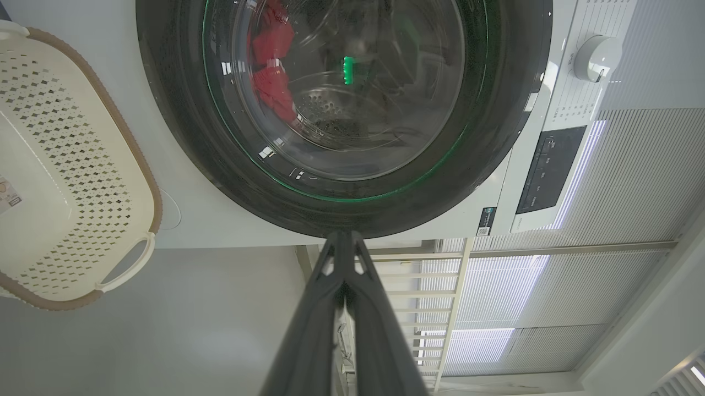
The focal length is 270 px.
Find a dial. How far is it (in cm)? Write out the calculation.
Pixel: (597, 57)
Opposite edges: (586, 81), (607, 36)
Size in pixels = sqrt((607 - 586)^2 + (81 - 36)^2) = 50 px
Actual size: about 5.9 cm
Depth = focal length * actual size / size in pixels = 270 * 5.9 / 50 = 31.9 cm
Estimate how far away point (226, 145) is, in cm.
38.1
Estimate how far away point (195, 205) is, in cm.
45.3
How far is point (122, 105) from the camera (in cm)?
38.3
